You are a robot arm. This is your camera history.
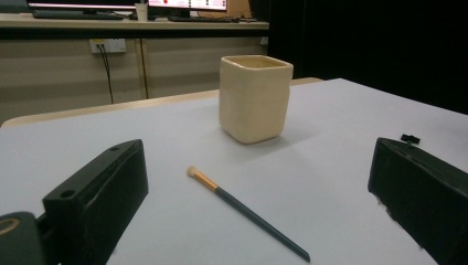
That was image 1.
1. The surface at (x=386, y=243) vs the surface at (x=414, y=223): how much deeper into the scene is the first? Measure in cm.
13.7 centimeters
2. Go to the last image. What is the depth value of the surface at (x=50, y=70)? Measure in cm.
115.0 centimeters
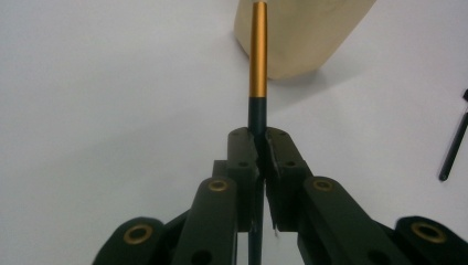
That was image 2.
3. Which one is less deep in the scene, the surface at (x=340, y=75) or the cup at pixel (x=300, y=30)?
The cup at pixel (x=300, y=30)
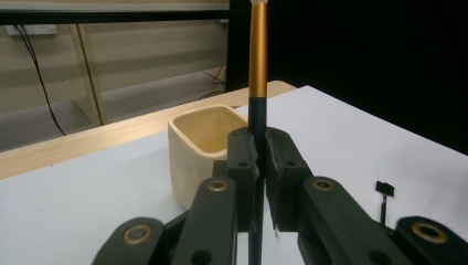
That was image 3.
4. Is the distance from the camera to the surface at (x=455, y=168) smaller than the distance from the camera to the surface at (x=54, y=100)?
Yes
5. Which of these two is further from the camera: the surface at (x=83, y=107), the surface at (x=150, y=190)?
The surface at (x=83, y=107)
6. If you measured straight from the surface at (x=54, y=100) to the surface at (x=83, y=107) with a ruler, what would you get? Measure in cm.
26.0 centimeters
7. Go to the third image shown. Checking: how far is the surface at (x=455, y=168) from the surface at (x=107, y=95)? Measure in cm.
175.3 centimeters
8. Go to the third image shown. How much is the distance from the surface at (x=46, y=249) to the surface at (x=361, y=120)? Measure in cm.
57.6 centimeters
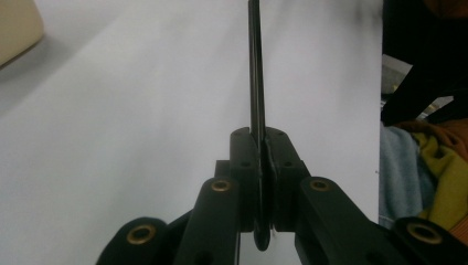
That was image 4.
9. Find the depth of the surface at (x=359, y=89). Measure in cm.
25.1 centimeters
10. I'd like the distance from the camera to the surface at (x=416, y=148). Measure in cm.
31.1 centimeters
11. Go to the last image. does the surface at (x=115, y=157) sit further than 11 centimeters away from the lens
Yes
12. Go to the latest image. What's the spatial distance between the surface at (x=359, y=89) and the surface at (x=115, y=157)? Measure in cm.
23.8 centimeters
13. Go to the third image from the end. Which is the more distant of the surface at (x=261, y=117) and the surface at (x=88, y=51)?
The surface at (x=88, y=51)
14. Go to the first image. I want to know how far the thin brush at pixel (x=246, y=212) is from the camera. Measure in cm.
22.6 centimeters
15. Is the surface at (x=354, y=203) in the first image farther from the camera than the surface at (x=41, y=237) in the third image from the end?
Yes
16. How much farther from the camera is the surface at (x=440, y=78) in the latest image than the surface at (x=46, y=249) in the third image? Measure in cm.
16.1 centimeters
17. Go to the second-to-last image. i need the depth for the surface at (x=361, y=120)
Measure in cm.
53.3 centimeters
